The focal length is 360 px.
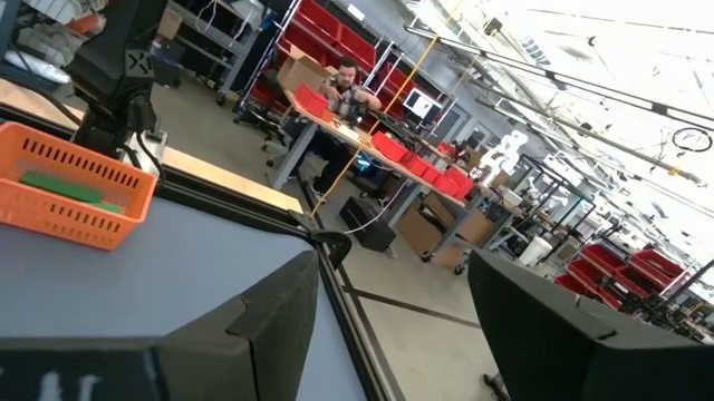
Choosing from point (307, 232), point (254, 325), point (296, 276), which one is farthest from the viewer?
point (307, 232)

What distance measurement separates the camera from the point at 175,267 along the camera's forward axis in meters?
0.431

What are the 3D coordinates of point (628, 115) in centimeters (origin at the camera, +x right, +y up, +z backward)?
(314.8, 101.2, -416.8)

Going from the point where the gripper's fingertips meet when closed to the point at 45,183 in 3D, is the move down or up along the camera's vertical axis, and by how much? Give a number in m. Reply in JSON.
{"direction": "up", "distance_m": 0.039}

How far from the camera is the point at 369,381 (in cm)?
44.7

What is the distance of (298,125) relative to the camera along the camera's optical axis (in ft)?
10.656

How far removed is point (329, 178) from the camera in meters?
3.312

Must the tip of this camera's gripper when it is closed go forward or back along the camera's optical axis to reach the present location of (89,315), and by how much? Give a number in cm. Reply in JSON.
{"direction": "forward", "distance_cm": 21.1}

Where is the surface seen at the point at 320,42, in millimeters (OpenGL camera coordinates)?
(-404, 1672, -3776)

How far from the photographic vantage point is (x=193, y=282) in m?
0.427

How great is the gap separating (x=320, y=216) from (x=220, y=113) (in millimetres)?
1687

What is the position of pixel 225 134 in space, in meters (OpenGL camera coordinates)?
(-1.240, 0.630, -3.348)

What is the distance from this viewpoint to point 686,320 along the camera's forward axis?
2353 millimetres

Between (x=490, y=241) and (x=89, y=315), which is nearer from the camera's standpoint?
(x=89, y=315)

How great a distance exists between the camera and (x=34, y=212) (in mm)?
343

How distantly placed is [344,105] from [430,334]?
1796 mm

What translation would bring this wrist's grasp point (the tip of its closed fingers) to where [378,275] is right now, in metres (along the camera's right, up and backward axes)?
(0.142, -0.557, -2.700)

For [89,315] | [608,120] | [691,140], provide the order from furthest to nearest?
[608,120] > [691,140] > [89,315]

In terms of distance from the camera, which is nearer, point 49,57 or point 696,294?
point 49,57

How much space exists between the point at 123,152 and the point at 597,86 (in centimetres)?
471.4

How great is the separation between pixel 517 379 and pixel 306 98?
8.074 ft

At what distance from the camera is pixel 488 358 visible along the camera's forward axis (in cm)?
272.7

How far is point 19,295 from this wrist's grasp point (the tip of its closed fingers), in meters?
0.357

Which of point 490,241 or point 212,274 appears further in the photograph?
point 490,241

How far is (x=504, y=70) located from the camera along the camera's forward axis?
470.8 centimetres

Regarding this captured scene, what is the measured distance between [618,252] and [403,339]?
3685 millimetres

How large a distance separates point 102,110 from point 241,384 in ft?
1.701
